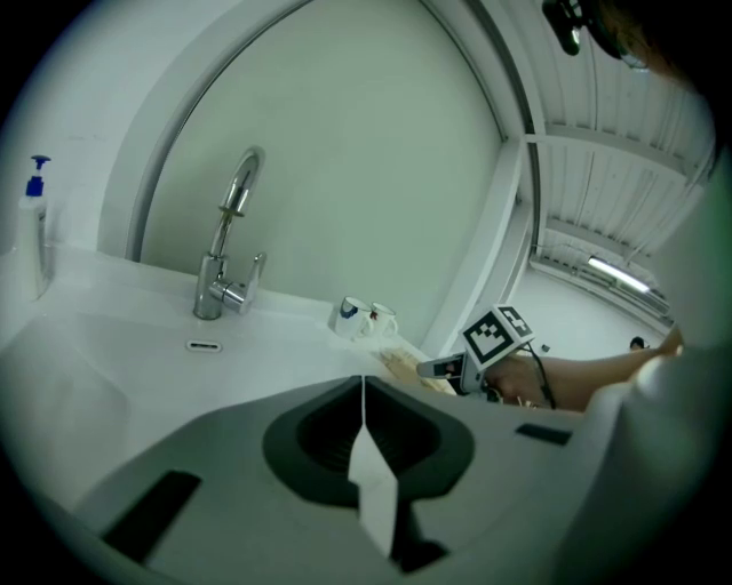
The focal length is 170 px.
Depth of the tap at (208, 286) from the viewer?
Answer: About 212 millimeters
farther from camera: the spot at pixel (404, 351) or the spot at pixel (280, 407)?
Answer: The spot at pixel (404, 351)
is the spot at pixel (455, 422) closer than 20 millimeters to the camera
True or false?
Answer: False
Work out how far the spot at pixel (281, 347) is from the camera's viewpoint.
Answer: About 297 millimeters
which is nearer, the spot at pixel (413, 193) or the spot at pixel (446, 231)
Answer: The spot at pixel (413, 193)
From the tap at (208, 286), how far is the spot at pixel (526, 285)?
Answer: About 4730 millimeters
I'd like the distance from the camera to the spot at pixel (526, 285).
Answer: About 3006 millimeters
